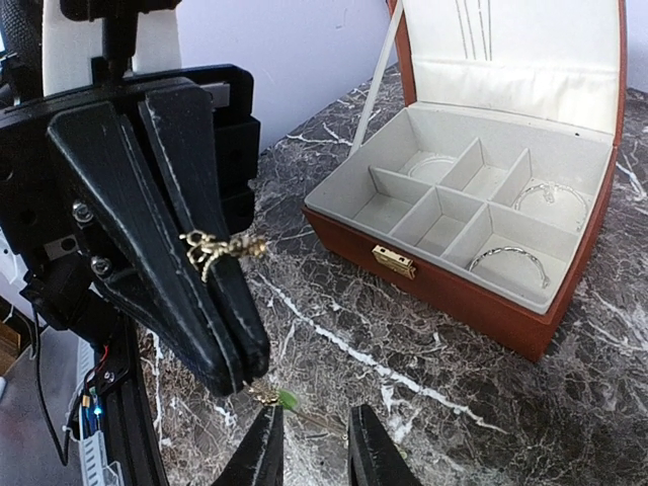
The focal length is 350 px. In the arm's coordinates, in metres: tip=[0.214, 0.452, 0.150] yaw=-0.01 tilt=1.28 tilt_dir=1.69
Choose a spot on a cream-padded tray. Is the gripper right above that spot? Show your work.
Cream-padded tray: at (443, 184)
Going straight down, the gripper lands at: (315, 419)
Offset right in the image ≈ 0.080 m
Offset up in the image ≈ 0.218 m
Image right, in the arm's axes = (cos(yaw), sin(yaw)) = (cos(-0.01), sin(-0.01)) = (1.000, -0.010)
Image up, in the arm's axes = (-sin(yaw), cos(yaw)) = (0.010, 1.000)
Move = offset right · image right + offset up · image up = 0.080 · (1.000, -0.010) + 0.218 · (0.010, 1.000) = (0.082, 0.217) m
New position = tip + move = (0.214, 0.452) + (0.082, 0.217) = (0.296, 0.669) m
Distance to move = √(0.082² + 0.217²) = 0.232 m
Lined up (within 0.02 m)? 0.232 ≥ 0.02, so no
